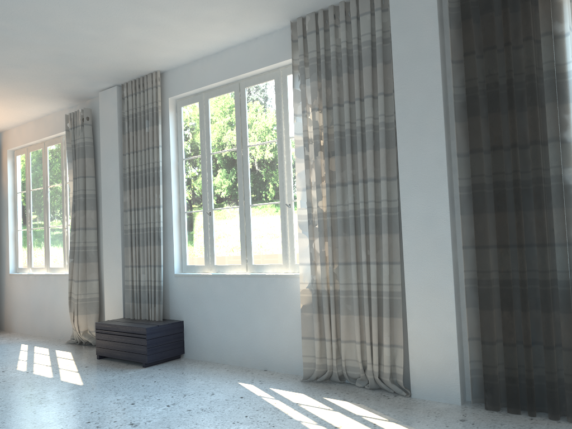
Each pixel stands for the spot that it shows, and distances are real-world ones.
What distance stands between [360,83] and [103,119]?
3.58m

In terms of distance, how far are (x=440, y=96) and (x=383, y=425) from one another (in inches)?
91.8

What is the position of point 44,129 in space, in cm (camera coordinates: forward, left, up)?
(730, 356, 135)

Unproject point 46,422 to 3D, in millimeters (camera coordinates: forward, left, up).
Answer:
(3556, 1722, -1445)

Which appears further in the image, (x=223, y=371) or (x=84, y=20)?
(x=223, y=371)

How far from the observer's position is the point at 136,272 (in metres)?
5.80

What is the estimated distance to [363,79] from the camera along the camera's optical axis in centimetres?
406

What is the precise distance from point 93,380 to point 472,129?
3.95 meters

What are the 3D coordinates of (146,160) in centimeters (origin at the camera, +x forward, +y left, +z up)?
(570, 160, 70)

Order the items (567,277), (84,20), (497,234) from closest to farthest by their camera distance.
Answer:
1. (567,277)
2. (497,234)
3. (84,20)

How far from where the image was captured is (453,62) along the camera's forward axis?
12.0 feet

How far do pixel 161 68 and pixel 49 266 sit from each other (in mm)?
3656

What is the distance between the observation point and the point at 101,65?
540 cm

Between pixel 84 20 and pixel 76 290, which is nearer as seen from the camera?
pixel 84 20

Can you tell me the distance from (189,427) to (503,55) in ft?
11.0

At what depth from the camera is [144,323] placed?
539 cm

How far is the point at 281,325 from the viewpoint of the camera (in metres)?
4.64

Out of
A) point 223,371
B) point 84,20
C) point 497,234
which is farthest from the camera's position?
point 223,371

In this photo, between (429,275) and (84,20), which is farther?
(84,20)

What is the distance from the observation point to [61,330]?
6966mm

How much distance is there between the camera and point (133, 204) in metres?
5.84

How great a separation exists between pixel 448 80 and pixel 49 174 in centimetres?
603

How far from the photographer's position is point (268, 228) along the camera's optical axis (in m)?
4.88
